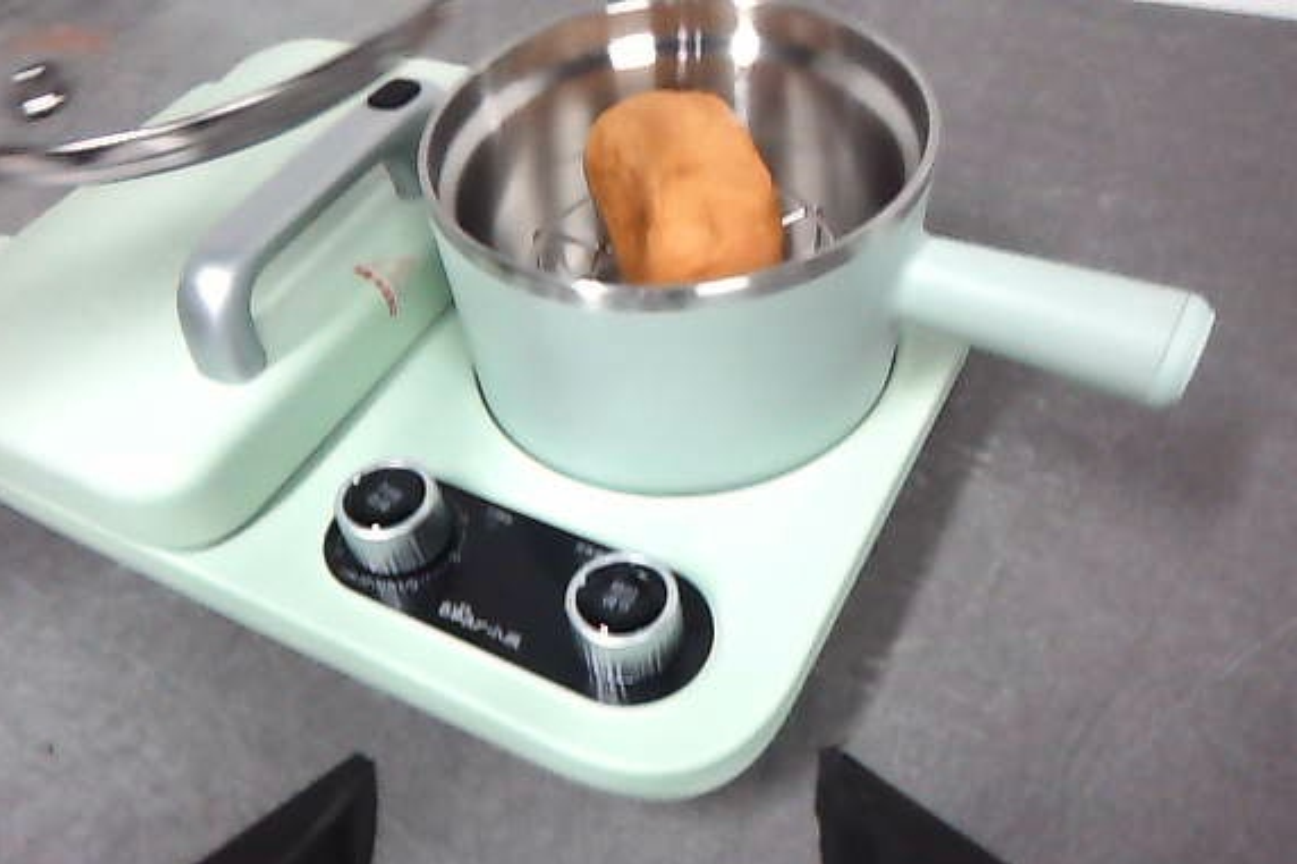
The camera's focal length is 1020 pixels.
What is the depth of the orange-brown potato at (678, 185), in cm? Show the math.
Actual span ≈ 5.8 cm
Opposite edges: (594, 204), (767, 166)
Apparent span = √((767 - 594)² + (204 - 166)²) = 177 px
Distance from the camera = focal length · actual span / apparent span = 1020 · 5.8 / 177 = 33.4 cm
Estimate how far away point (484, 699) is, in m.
0.30
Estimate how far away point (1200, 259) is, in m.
0.46
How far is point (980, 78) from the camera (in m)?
0.56
